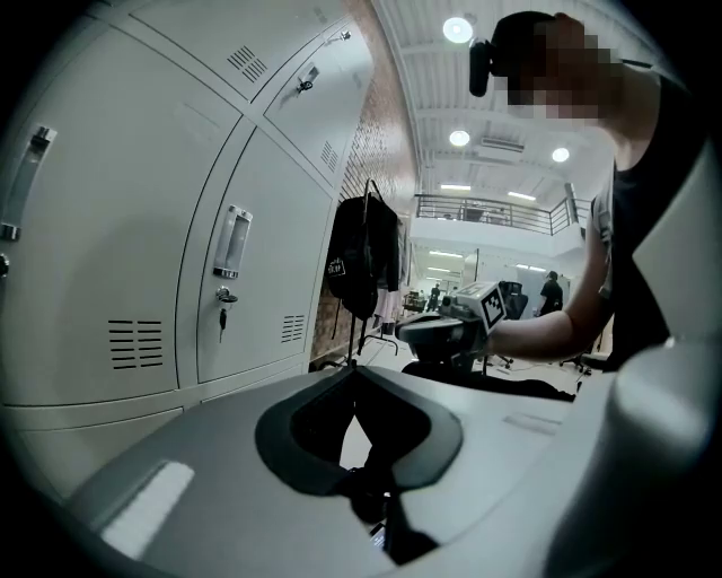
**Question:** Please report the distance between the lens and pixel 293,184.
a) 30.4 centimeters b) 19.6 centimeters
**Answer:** a) 30.4 centimeters

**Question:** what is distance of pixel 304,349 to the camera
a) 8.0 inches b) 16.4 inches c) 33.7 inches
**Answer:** b) 16.4 inches

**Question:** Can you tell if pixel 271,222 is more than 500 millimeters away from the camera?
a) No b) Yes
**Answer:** a) No

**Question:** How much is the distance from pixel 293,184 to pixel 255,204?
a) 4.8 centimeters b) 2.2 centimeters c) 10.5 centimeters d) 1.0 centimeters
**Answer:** c) 10.5 centimeters

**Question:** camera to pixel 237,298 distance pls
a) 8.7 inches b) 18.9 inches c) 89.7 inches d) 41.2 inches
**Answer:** a) 8.7 inches

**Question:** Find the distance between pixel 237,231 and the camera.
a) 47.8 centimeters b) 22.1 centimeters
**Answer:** b) 22.1 centimeters

